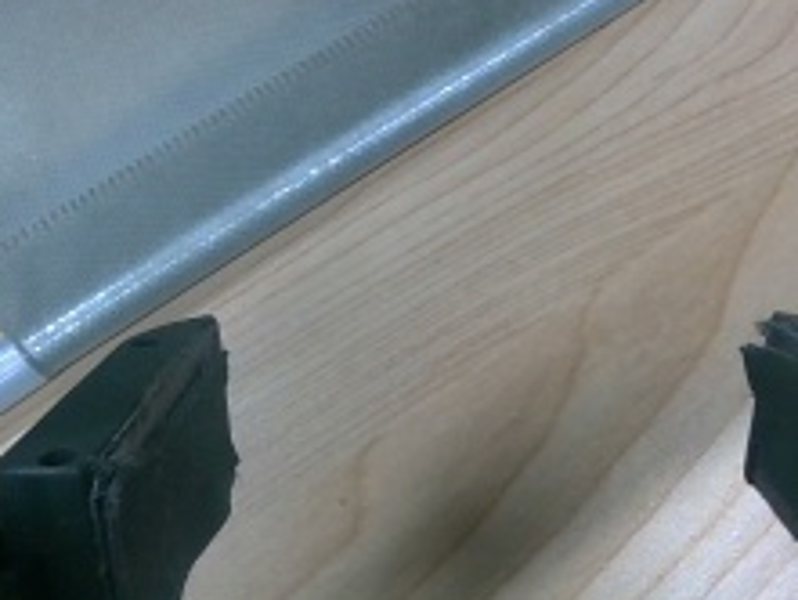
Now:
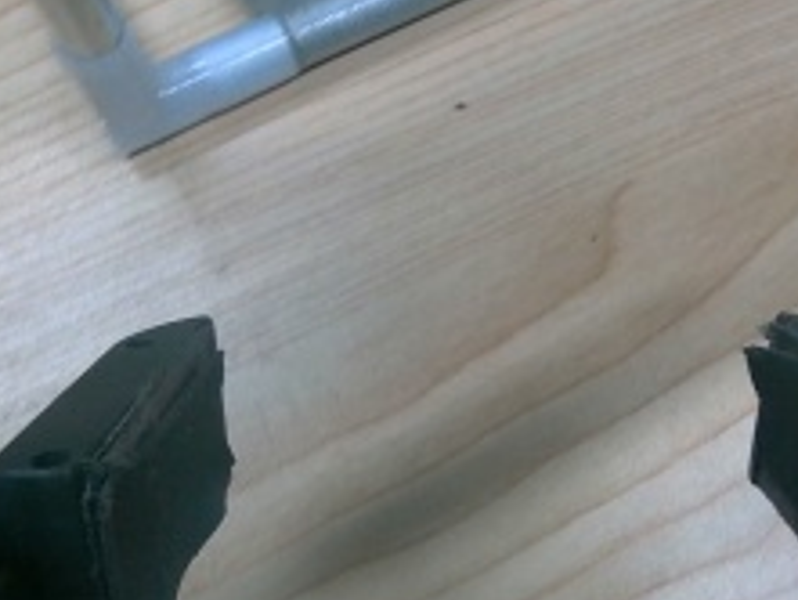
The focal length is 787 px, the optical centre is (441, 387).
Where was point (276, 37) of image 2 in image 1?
[13, 359]
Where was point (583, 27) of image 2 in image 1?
[316, 289]
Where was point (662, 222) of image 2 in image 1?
[403, 475]
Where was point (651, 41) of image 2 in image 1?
[382, 293]
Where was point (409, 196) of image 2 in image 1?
hidden
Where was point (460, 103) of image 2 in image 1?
hidden
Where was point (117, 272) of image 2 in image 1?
out of view
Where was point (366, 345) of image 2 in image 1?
out of view
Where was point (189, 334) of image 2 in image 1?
on the gripper
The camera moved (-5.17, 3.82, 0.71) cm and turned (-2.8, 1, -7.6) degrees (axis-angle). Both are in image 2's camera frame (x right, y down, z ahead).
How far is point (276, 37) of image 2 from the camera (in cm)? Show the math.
Match in image 1: (13, 359)
Lens distortion: small
With the camera's turn undone = (13, 359) rotated by (2.8, -1, 7.6) degrees = (3, 262)
Disparity in x = 3 − 276 = -273 px
Pixels from centre = 3 − 441 = -438 px
Depth = (focal length × move right − pixels from centre × move ahead) ÷ disparity = (787 × (-5.17) − (-438) × 0.71) ÷ (-273) = (-4068.79 − (-310.98)) ÷ (-273) = -3757.81 ÷ (-273) = 13.8 cm
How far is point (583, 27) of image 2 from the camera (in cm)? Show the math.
Match in image 1: (316, 289)
Lens distortion: small
With the camera's turn undone = (316, 289) rotated by (2.8, -1, 7.6) degrees = (318, 233)
Disparity in x = 318 − 583 = -265 px
Pixels from centre = 318 − 441 = -123 px
Depth = (focal length × move right − pixels from centre × move ahead) ÷ disparity = (787 × (-5.17) − (-123) × 0.71) ÷ (-265) = (-4068.79 − (-87.33)) ÷ (-265) = -3981.46 ÷ (-265) = 15.0 cm
